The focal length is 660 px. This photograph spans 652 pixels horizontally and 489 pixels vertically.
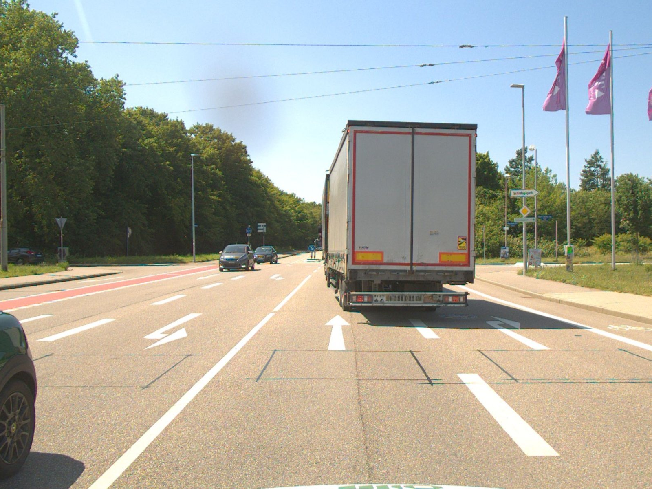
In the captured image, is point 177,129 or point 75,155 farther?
point 177,129

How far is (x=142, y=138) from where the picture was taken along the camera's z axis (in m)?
64.9

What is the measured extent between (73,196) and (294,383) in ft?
191

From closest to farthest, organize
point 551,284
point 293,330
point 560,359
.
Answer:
point 560,359
point 293,330
point 551,284

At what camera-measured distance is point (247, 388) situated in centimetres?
691

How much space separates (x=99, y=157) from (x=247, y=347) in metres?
56.3

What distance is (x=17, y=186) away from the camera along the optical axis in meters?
56.8

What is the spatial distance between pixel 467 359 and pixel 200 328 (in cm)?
515

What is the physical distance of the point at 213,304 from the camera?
16.4 metres

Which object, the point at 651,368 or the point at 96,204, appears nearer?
the point at 651,368

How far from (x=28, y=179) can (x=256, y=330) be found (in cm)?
5081

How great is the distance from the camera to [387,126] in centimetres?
1232

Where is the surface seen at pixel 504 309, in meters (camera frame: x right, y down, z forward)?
(4.37, 1.51, 15.97)

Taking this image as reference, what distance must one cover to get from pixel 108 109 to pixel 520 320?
57.5 metres

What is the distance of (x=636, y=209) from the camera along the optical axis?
51.8 meters

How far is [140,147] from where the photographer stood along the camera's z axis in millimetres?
67108

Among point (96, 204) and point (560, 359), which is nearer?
point (560, 359)

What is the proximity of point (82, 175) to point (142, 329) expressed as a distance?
50.8 meters

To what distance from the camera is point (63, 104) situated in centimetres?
5512

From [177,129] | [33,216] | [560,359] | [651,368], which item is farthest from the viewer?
[177,129]

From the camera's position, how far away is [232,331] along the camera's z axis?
37.5 ft

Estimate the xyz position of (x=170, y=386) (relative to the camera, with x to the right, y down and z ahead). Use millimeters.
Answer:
(-1642, 1433, 7048)

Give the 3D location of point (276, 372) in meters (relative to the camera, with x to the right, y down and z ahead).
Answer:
(-0.58, 1.44, 7.80)
